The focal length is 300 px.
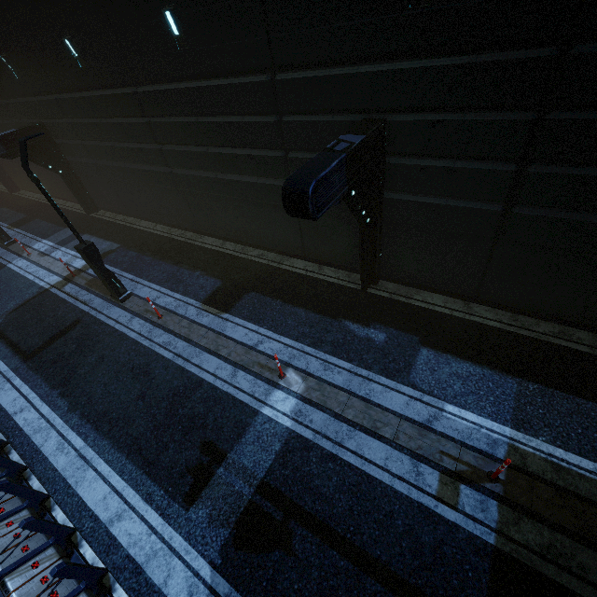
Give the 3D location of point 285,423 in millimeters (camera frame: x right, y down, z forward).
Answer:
(-301, 3001, 7141)

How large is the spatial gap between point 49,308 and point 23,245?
25.2 ft

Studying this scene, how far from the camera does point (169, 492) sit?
6441 mm

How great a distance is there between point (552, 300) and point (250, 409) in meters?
8.33

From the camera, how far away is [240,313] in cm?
1009

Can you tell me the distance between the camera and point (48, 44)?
11.5 meters

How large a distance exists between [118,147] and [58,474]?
12644mm

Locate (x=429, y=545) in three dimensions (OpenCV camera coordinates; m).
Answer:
(2.29, 4.31, 5.21)

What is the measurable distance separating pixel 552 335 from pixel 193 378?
9.71 m

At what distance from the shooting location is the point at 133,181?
14.4 meters

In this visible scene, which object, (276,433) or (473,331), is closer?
(276,433)

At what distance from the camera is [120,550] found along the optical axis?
583cm

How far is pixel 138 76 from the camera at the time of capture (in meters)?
10.2

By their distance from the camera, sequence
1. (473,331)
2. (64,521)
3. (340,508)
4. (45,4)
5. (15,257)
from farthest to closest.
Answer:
(15,257) > (45,4) > (473,331) > (64,521) > (340,508)

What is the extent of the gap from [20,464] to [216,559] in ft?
18.0

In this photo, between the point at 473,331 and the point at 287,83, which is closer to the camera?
the point at 287,83

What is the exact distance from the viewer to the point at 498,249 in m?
7.67

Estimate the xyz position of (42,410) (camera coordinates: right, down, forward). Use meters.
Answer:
(-7.26, 3.19, 8.46)

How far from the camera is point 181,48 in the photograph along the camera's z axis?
28.4 ft

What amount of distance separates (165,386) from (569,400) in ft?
32.5

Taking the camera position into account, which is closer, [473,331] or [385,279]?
[473,331]

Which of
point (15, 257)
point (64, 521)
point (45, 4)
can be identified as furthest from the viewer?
point (15, 257)

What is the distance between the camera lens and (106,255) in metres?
14.4
